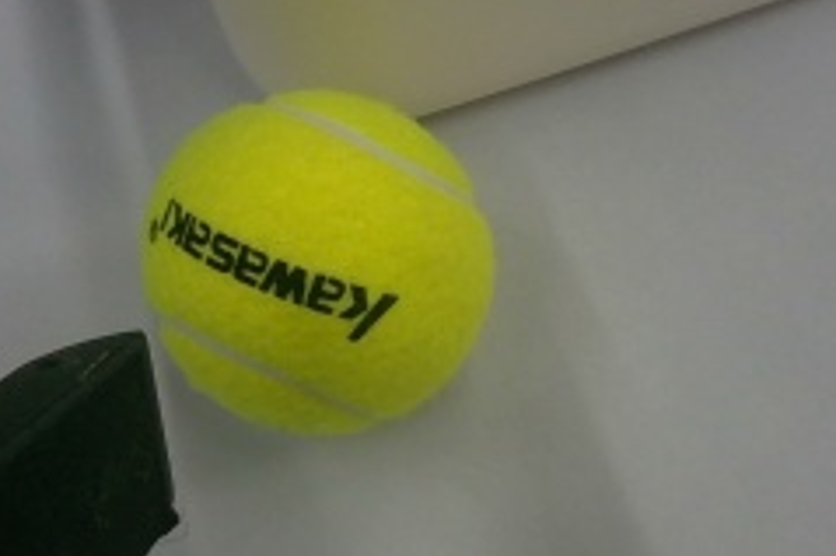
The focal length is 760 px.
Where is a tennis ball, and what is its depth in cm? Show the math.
Position in the image: (320, 264)
Opposite edges: (145, 262), (491, 262)
Apparent span = 491 - 145 = 346 px
Real span ≈ 6.1 cm
Distance from the camera = focal length * real span / apparent span = 760 * 6.1 / 346 = 13.4 cm
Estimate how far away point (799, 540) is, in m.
0.166
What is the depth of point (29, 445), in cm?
6.6
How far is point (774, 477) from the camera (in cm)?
17.1
